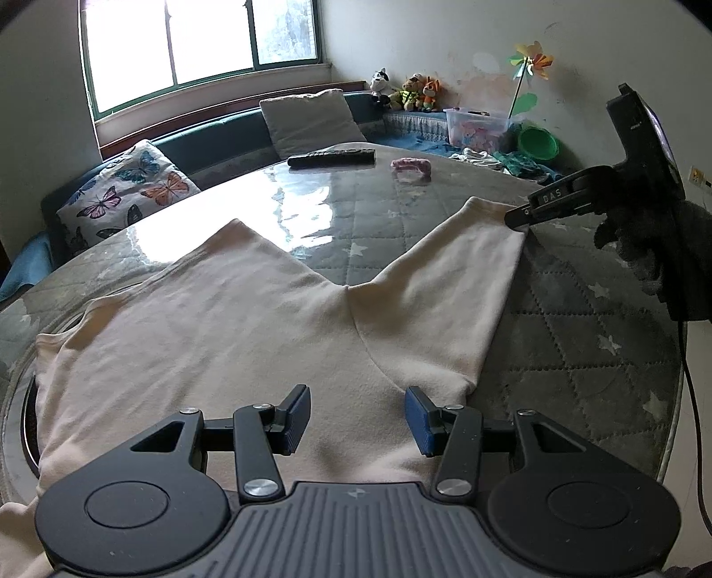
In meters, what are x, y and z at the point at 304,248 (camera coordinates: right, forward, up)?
(-0.055, 0.331, 0.066)

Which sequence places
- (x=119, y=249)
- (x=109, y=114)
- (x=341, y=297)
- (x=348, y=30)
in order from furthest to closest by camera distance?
(x=348, y=30) → (x=109, y=114) → (x=119, y=249) → (x=341, y=297)

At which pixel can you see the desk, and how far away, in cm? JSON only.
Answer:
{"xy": [578, 355], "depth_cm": 19.7}

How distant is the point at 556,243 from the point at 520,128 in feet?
5.72

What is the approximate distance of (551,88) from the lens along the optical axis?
133.9 centimetres

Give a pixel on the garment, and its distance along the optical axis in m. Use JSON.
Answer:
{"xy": [249, 329], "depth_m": 0.241}

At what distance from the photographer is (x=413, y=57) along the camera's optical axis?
1.88m

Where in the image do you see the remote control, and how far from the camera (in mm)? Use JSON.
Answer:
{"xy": [331, 157], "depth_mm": 576}

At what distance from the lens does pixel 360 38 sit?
2.08 metres

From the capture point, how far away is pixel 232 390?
19.9 centimetres

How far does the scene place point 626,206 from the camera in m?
0.19

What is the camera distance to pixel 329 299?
253 millimetres

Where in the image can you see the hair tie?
[410,166]

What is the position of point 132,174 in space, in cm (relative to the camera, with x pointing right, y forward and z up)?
(-106.5, 120.2, 65.3)

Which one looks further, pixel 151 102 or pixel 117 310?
pixel 151 102

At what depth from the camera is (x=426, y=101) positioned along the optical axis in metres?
1.96

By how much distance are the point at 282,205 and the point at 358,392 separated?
0.33 meters

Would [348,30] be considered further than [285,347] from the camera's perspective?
Yes

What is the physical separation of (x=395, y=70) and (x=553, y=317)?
8.593 feet

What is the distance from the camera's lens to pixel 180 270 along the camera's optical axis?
0.32 meters

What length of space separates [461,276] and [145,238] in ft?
1.42
